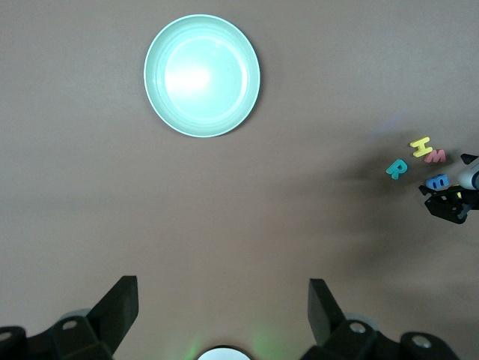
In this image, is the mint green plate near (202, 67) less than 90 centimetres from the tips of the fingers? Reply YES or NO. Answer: YES
